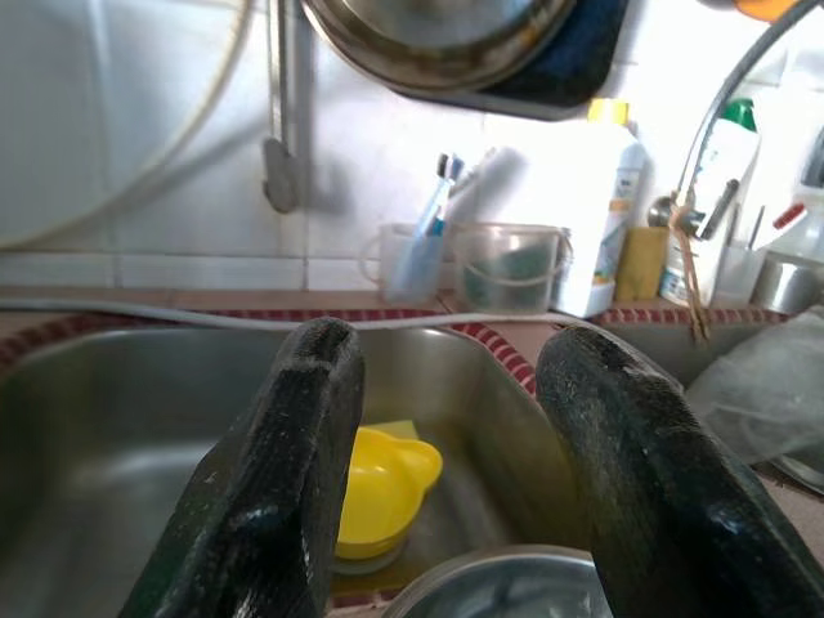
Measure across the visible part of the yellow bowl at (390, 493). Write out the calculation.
Real size ≈ 10.0 cm
Edge pixels: (379, 555), (401, 439)
Size in the image = √((401 - 379)² + (555 - 439)²) = 118 px
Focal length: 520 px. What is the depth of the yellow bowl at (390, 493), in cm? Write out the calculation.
Depth = focal length × real size / size in the image = 520 × 10.0 / 118 = 44.1 cm
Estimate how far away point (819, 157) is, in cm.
69.3
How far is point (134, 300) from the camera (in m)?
0.510
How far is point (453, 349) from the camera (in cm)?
53.2
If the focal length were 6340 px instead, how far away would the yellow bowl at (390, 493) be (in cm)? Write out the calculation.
Depth = focal length × real size / size in the image = 6340 × 10.0 / 118 = 537.3 cm
